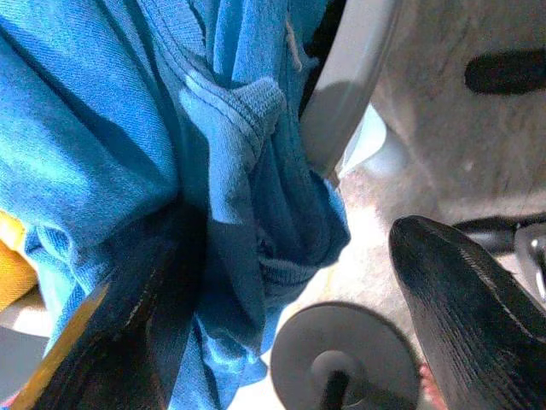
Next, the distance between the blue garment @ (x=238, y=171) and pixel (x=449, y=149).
25.2 inches

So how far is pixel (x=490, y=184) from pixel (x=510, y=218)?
2.7 inches

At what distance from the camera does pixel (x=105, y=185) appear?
3.1 inches

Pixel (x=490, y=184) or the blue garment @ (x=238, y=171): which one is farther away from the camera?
Pixel (x=490, y=184)

